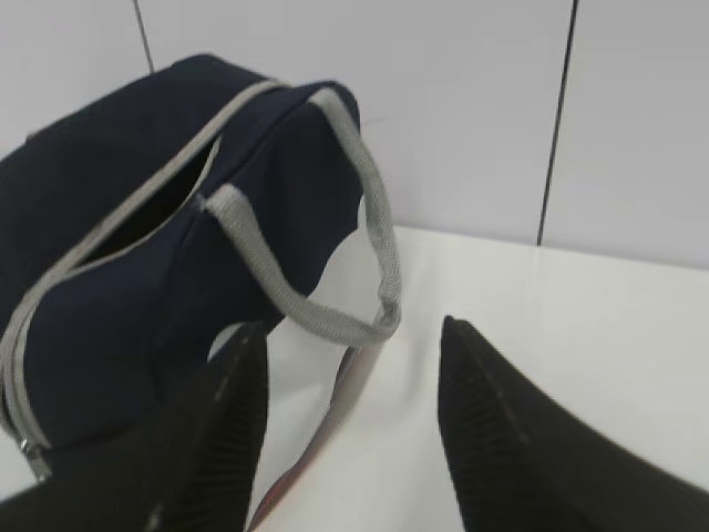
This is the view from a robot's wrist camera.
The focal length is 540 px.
How far does the bag near column 104, row 266 sit to either side of the jaws (cm)?
Left 9.6 centimeters
Compared with the jaws, is the grey handle strap near column 227, row 205 on the left or the right?
Left
Looking down the gripper's axis, how far ahead of the tips is the grey handle strap near column 227, row 205 (cm)?
10.6 centimeters
How far ahead, along the approach direction, is the bag near column 104, row 266 from the gripper fingers (cm)?
9.7 centimeters
